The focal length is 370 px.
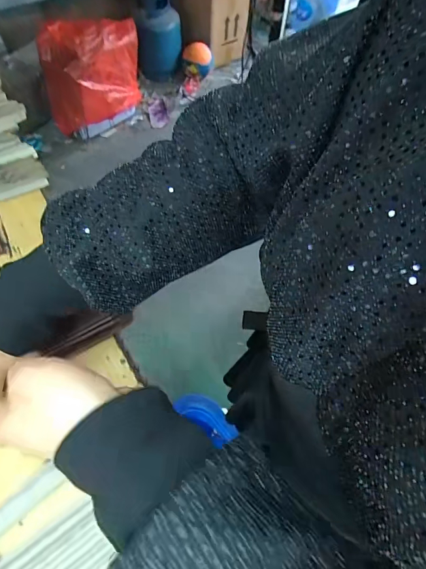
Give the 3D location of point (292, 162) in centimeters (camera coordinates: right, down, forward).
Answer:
(4.8, -7.4, 22.7)

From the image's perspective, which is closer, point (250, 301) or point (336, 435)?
point (336, 435)

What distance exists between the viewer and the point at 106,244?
0.264 meters

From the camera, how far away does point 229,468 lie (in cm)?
18.9

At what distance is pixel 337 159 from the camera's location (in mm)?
203

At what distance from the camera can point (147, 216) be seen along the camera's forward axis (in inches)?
10.51

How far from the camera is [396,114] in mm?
180

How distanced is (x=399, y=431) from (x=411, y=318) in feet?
0.170

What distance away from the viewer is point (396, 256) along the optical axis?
17.4 cm

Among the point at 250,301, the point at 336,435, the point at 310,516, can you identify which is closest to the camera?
the point at 310,516

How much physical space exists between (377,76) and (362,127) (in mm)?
32

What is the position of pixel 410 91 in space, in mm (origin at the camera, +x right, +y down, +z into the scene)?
(91, -89, 173)

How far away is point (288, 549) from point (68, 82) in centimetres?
169.7

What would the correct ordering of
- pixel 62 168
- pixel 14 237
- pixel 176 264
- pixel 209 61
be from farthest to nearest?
pixel 209 61
pixel 62 168
pixel 14 237
pixel 176 264

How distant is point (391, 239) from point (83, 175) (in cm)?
174.3

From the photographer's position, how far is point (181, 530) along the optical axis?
0.528 feet

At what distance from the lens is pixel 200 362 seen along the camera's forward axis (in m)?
1.318

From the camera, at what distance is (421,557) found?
14.6cm

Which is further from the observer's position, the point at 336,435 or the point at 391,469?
the point at 336,435

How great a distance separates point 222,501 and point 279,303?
11.0cm

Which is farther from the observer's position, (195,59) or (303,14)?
(303,14)

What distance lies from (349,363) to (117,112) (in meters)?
1.742

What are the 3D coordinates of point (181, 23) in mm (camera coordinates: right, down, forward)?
(-141, -1185, 1704)
